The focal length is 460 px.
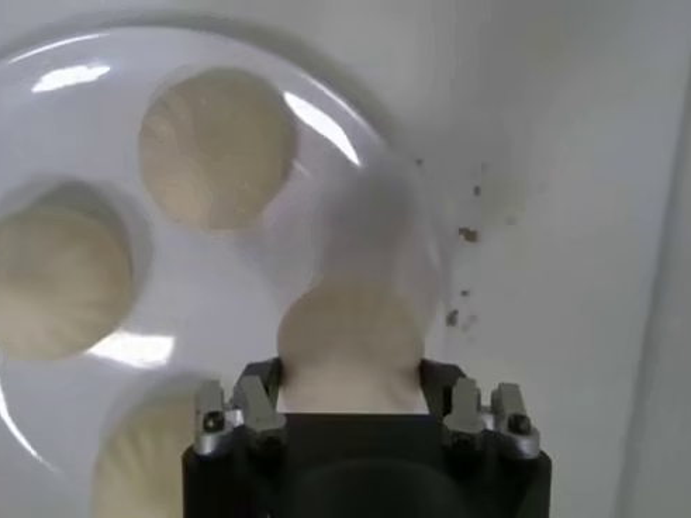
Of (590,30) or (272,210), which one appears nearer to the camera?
(272,210)

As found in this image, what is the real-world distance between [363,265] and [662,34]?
300 millimetres

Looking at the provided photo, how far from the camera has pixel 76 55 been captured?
0.874ft

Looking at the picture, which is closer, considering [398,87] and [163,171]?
[163,171]

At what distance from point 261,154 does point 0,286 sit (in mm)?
173

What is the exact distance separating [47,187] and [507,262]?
315 mm

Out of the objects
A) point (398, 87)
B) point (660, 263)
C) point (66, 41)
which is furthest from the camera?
point (660, 263)

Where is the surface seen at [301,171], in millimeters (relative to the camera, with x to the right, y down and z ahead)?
(-29, -58, 305)

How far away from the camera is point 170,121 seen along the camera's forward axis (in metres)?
0.280

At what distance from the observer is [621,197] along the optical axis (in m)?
0.366

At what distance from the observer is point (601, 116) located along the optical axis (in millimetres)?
361

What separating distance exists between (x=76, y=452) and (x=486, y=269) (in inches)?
11.98

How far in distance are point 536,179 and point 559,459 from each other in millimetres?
218

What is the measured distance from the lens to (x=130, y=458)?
0.287m

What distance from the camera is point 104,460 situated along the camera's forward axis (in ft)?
0.939

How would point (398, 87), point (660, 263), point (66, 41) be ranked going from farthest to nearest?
1. point (660, 263)
2. point (398, 87)
3. point (66, 41)

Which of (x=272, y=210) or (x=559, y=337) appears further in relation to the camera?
(x=559, y=337)

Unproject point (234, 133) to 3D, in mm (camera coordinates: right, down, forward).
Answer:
(-71, -80, 289)

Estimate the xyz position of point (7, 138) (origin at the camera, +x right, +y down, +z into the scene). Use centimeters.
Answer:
(-19.7, -7.0, 25.9)

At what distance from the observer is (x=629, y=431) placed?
37.6 centimetres

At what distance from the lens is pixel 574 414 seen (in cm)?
36.6

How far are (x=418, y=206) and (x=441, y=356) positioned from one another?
11.1 centimetres

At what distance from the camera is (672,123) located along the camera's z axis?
37.0cm
